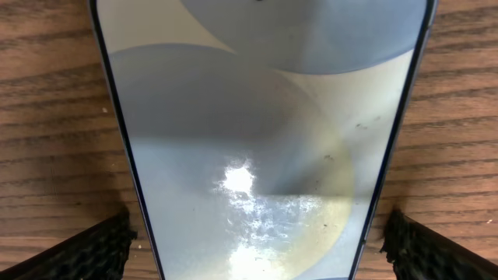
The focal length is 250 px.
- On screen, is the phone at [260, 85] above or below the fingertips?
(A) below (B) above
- B
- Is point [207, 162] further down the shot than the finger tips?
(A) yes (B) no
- B
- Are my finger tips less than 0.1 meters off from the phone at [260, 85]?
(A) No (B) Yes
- B
